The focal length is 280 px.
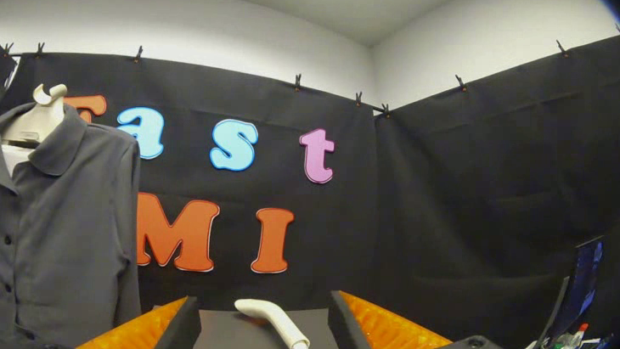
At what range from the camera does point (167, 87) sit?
1161mm

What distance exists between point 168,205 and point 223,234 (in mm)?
284

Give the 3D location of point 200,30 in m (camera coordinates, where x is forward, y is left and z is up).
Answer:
(2.022, 0.903, 1.493)

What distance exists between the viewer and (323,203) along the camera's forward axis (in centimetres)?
144.0

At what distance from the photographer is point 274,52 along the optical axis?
2.35 meters

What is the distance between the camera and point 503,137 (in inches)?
43.10

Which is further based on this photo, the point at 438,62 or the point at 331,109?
the point at 438,62

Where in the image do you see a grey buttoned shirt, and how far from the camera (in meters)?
[41,246], 0.282 meters

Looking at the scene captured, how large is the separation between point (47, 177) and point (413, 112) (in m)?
1.75

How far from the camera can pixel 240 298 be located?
1.12m

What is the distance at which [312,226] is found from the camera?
1.38 m

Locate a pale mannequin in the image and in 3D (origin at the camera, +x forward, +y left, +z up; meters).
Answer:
(41, 115), at (0.350, 0.529, 0.151)

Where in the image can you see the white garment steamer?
(284, 327)

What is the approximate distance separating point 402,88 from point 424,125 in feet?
3.59

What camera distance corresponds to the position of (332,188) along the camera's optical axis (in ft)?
4.88

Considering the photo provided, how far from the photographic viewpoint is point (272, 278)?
121.7cm

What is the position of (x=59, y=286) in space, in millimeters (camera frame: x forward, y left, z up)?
(276, 398, -210)

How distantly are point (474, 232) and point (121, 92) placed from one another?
71.65 inches

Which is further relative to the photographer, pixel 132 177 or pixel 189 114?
pixel 189 114

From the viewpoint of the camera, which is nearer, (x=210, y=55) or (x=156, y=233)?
(x=156, y=233)
